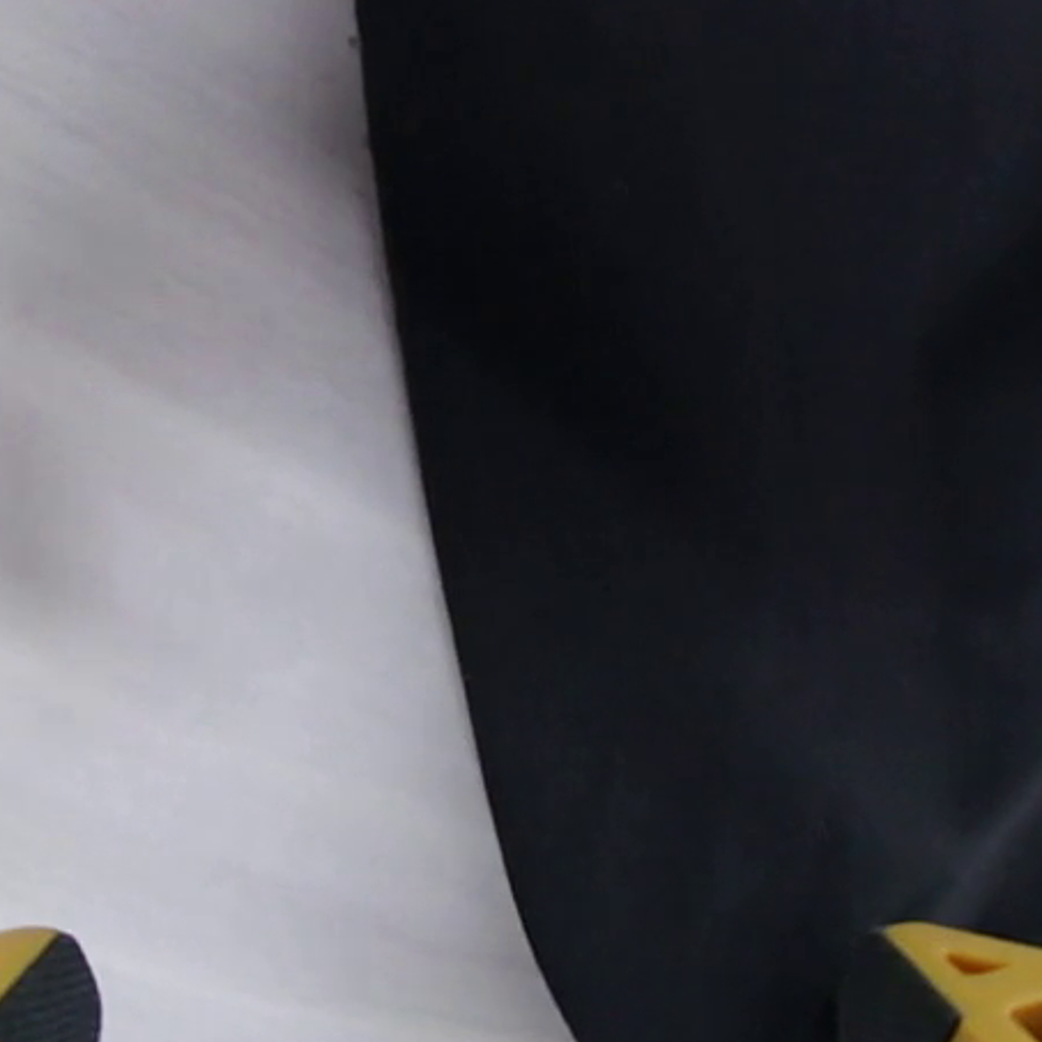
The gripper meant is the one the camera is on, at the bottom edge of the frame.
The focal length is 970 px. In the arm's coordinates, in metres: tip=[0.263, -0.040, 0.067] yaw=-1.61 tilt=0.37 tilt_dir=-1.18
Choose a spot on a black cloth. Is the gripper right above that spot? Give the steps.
Black cloth: at (824, 435)
Going straight down, the gripper lands at: (317, 729)
Gap right in the image ≈ 0.088 m
Gap up in the image ≈ 0.042 m
Image right, in the arm's axes = (cos(yaw), sin(yaw)) = (cos(-1.61), sin(-1.61)) = (-0.039, -0.999)
Image up, in the arm's axes = (-sin(yaw), cos(yaw)) = (0.999, -0.039)
Move = gap right × image right + gap up × image up = 0.088 × (-0.039, -0.999) + 0.042 × (0.999, -0.039) = (0.039, -0.090) m
New position = tip + move = (0.263, -0.040) + (0.039, -0.090) = (0.302, -0.130) m
Distance to move = √(0.039² + (-0.090)²) = 0.098 m
Lined up (within 0.02 m)? 0.098 ≥ 0.02, so no
